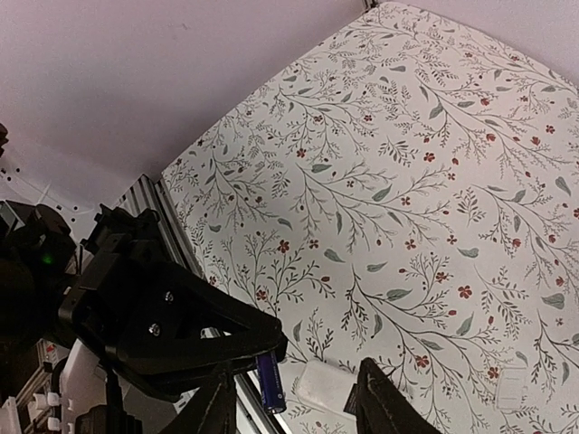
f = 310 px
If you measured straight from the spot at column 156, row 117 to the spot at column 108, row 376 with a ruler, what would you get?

About 59cm apart.

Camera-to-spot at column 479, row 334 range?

The spot at column 479, row 334 sits about 29cm away.

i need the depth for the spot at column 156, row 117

The spot at column 156, row 117 sits about 61cm away.

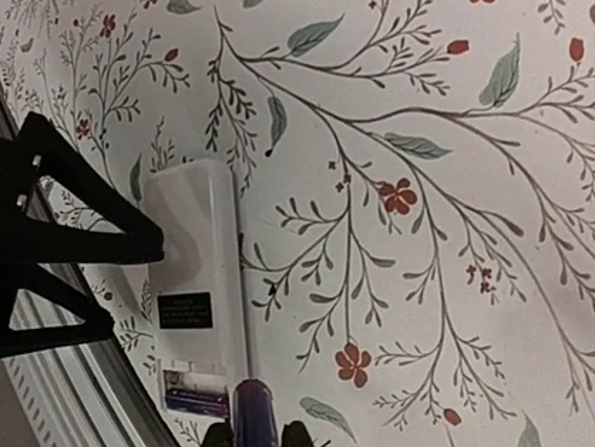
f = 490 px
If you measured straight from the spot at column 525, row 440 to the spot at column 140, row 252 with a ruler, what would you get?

About 17cm apart.

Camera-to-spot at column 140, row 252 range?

The spot at column 140, row 252 sits about 19cm away.

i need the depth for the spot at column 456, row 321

The spot at column 456, row 321 sits about 18cm away.

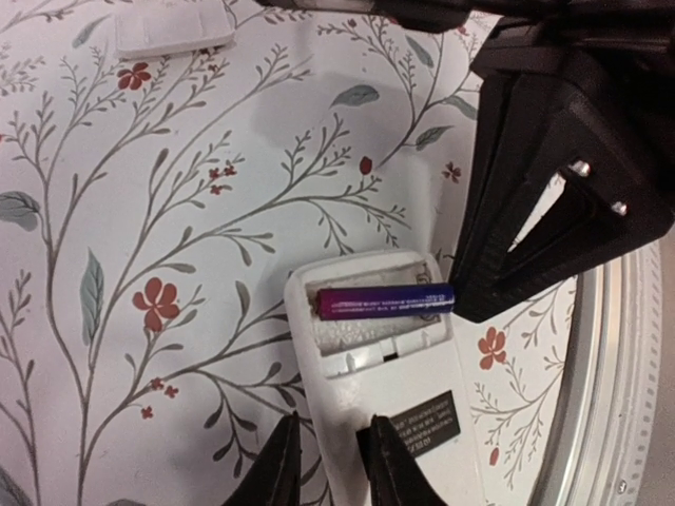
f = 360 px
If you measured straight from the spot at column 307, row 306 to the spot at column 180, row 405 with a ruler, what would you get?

About 5cm apart.

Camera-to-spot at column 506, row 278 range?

The spot at column 506, row 278 sits about 11cm away.

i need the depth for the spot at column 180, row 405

The spot at column 180, row 405 sits about 10cm away.

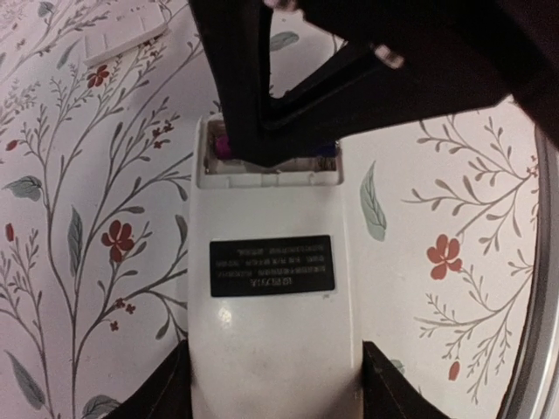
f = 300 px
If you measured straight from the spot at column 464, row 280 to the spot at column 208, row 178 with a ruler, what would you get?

About 11cm apart.

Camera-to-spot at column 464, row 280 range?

The spot at column 464, row 280 sits about 11cm away.

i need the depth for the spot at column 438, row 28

The spot at column 438, row 28 sits about 3cm away.

